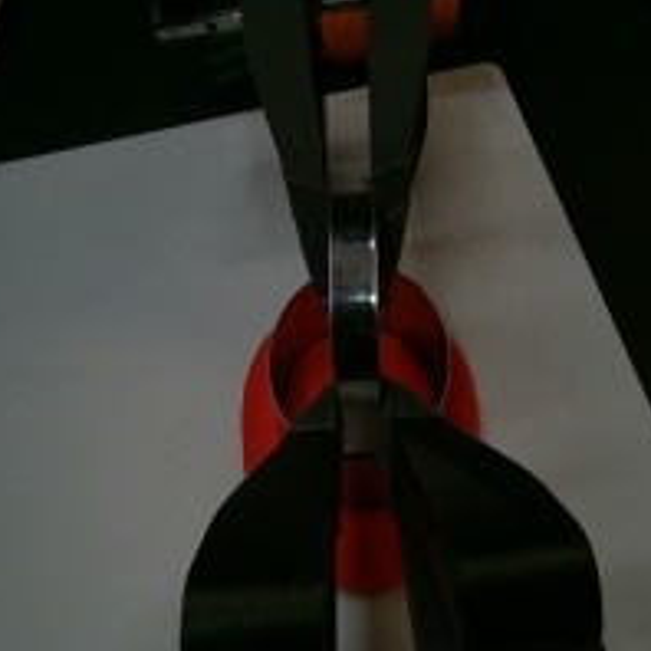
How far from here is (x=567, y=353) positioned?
187 mm

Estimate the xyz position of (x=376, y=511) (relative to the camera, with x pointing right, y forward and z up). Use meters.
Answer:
(0.015, 0.151, -0.041)

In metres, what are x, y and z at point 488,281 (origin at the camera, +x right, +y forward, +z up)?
(0.065, 0.203, 0.013)

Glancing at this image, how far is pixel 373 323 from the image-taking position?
0.12m

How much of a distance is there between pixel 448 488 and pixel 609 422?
115mm

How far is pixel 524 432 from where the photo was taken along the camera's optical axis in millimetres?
176

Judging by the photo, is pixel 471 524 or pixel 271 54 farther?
pixel 271 54

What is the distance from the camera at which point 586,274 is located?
0.20 meters

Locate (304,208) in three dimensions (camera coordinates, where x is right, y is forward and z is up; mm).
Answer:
(-6, 160, 27)

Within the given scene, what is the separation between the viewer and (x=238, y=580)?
7.2 centimetres

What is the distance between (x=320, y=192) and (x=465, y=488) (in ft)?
0.29

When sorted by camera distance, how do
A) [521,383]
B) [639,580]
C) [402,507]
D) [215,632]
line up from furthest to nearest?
[521,383] > [639,580] > [402,507] > [215,632]

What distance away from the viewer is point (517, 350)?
18.9 centimetres

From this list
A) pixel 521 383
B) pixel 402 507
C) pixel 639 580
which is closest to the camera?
pixel 402 507

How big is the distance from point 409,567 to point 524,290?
4.53 inches

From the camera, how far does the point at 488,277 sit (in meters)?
0.20

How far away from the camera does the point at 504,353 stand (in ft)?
0.62

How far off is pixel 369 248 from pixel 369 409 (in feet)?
0.10

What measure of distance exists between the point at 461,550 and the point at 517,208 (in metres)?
0.17

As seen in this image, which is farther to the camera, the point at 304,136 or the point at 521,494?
the point at 304,136

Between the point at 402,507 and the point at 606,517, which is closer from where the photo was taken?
the point at 402,507

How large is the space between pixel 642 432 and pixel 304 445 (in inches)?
5.10

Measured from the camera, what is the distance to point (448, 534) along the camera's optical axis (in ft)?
0.26
